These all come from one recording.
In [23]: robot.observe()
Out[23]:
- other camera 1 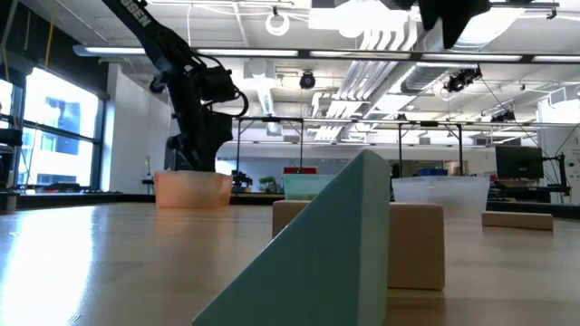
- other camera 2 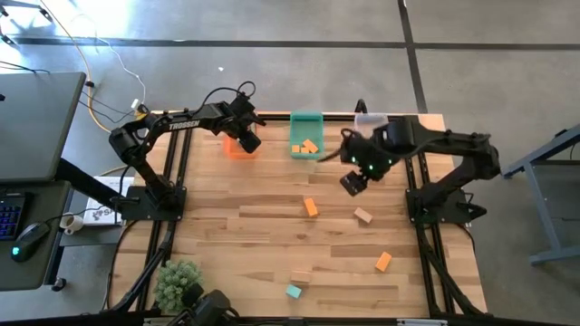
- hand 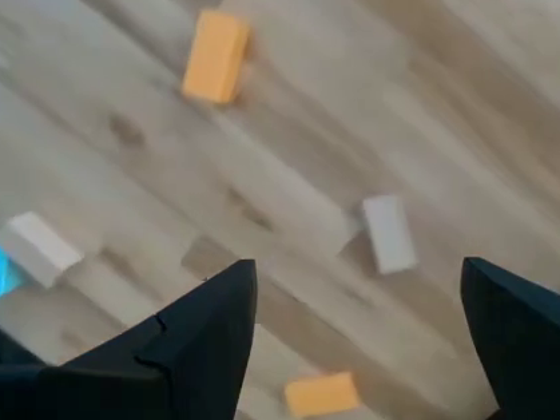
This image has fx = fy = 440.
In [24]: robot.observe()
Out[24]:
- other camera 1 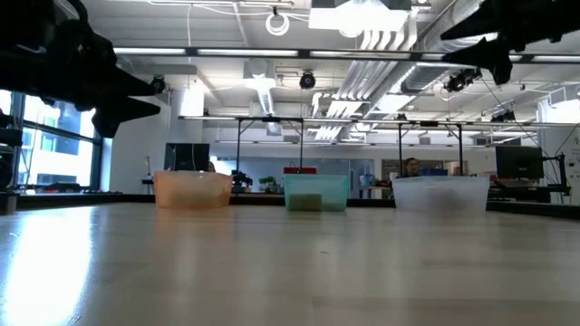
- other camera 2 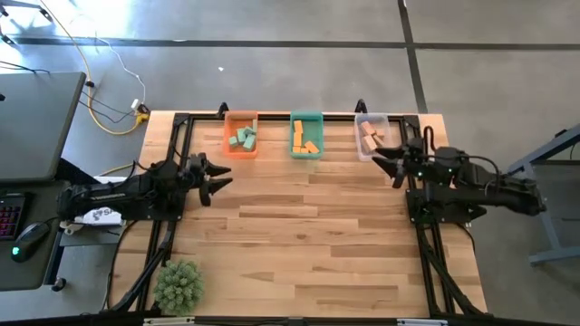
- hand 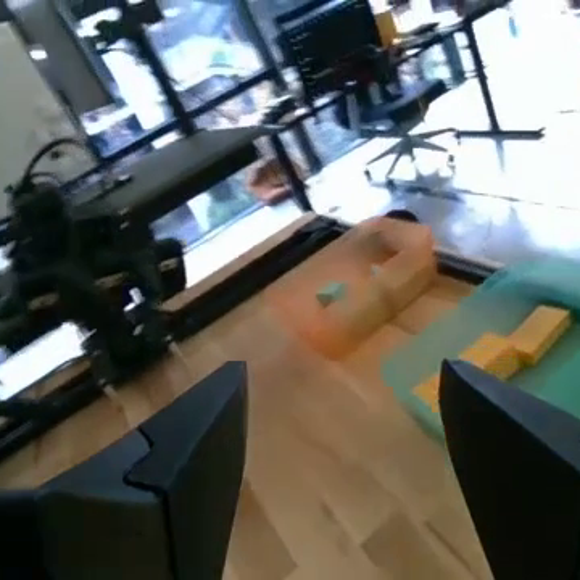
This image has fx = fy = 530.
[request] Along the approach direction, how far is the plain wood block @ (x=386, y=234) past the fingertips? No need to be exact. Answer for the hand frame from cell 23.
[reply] 9 in.
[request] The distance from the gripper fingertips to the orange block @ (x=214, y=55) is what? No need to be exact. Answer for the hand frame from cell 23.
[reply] 10 in.
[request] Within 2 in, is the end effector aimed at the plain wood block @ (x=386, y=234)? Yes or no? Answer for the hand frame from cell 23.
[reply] No.
